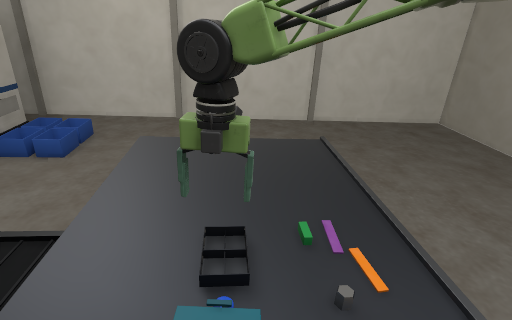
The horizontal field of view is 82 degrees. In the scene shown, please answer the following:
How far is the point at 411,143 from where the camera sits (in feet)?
14.73

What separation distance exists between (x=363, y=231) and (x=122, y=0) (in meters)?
4.79

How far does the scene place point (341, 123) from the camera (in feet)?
17.38

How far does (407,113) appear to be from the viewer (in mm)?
5489

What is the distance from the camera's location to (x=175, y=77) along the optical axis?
4.81m

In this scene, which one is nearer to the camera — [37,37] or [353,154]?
[353,154]

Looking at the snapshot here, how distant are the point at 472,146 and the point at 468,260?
3.06 m

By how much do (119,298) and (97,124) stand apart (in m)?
4.41

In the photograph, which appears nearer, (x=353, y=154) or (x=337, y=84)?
(x=353, y=154)

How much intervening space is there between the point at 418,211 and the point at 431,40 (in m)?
3.65

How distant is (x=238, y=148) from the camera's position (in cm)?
48.3

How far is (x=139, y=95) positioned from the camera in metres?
4.93

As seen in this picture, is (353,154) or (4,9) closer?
(353,154)

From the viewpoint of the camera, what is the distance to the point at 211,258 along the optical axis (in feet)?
3.04

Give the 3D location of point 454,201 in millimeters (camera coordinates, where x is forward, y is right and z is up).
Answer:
(2948, 1969, -412)

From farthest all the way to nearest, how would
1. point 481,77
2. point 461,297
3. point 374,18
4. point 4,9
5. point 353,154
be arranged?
point 481,77, point 4,9, point 353,154, point 461,297, point 374,18

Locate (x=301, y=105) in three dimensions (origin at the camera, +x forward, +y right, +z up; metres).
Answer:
(5.249, 0.804, 0.963)

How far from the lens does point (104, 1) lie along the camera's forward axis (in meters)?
4.35

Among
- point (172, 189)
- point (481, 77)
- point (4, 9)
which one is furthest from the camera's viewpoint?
point (481, 77)

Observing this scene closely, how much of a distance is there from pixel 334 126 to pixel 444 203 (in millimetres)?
2468

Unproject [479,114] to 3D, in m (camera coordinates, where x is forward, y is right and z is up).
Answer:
(4.741, 3.566, 0.726)

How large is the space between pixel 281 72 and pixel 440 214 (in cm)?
325.6

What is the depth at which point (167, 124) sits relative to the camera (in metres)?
4.74
